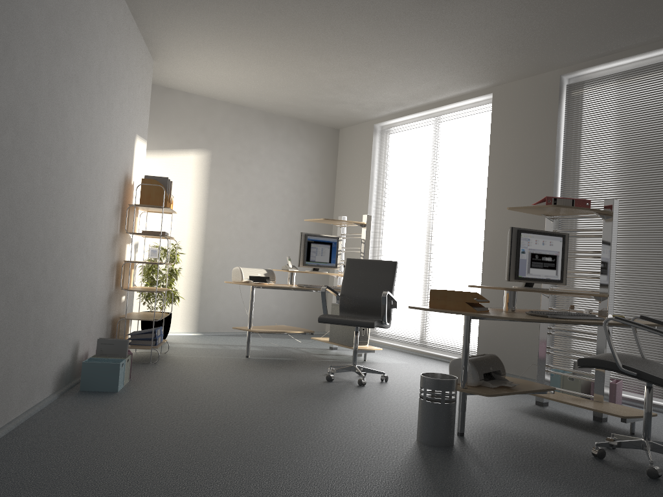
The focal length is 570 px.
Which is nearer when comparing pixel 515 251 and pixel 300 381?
pixel 515 251

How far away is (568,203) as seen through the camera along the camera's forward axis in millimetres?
4023

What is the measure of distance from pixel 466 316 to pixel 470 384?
416 millimetres

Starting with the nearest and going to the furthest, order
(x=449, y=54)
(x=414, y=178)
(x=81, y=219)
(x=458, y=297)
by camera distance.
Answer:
(x=458, y=297), (x=81, y=219), (x=449, y=54), (x=414, y=178)

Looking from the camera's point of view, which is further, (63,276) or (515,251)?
(515,251)

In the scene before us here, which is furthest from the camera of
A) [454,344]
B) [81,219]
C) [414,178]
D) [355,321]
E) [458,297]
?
[414,178]

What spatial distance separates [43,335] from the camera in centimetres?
336

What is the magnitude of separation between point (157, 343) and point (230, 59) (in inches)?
115

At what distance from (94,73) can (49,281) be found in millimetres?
1527

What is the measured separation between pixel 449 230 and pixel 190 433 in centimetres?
440

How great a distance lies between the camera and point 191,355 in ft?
18.3

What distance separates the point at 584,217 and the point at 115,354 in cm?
358

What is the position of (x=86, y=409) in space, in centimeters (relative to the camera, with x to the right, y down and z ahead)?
(-145, 95, 339)

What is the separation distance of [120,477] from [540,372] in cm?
321

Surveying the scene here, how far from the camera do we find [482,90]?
6.25 m

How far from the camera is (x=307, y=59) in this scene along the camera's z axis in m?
5.69

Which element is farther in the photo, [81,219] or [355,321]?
[355,321]

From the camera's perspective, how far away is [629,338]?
4.81m

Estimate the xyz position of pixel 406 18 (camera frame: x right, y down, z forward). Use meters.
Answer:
(0.60, -1.86, 4.63)

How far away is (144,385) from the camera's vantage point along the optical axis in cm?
414

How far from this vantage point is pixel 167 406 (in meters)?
3.61

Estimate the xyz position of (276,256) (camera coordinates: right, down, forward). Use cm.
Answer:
(-75, 11, 783)

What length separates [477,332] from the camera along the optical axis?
241 inches
